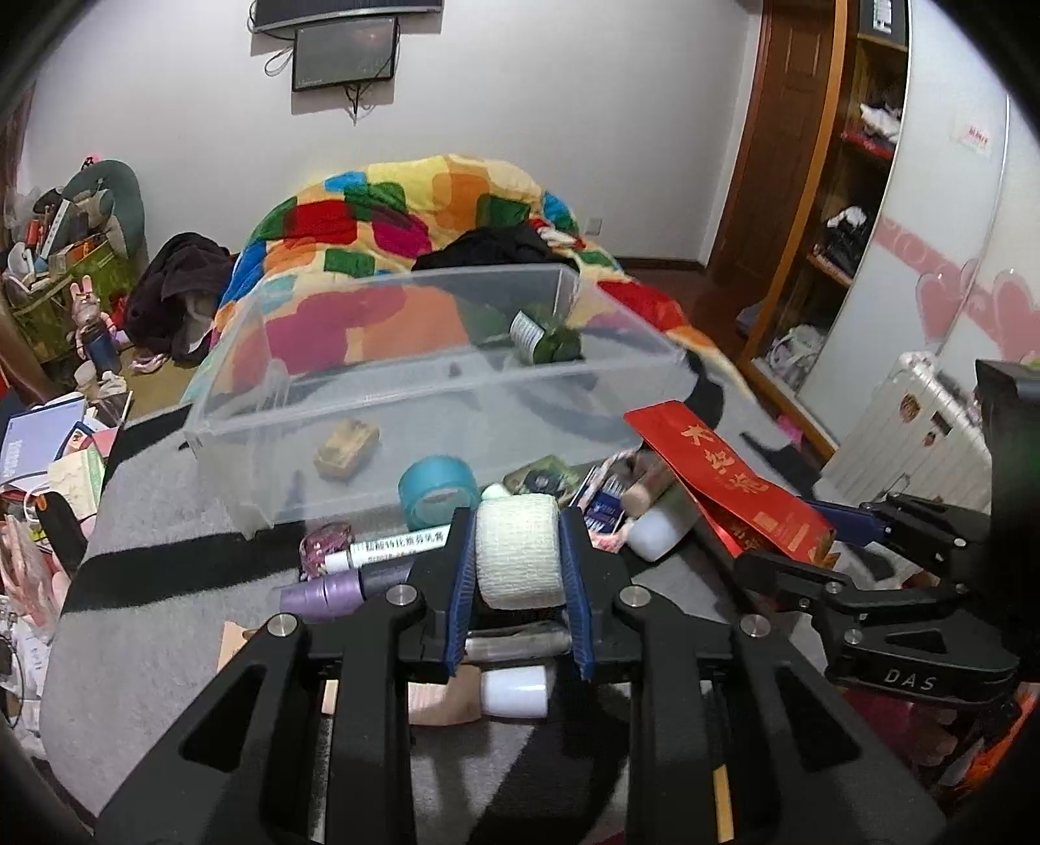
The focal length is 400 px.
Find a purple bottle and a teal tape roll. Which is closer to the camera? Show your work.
Purple bottle: at (338, 592), depth ≈ 13.7 cm
Teal tape roll: at (437, 488), depth ≈ 17.6 cm
Depths: 13.7 < 17.6
Closer to the camera: purple bottle
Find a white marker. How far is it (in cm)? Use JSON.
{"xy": [390, 550], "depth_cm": 16.7}
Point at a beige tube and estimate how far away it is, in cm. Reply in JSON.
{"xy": [494, 693], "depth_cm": 11.6}
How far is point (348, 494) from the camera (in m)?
0.186
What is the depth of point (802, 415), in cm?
119.8
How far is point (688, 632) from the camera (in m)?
0.062
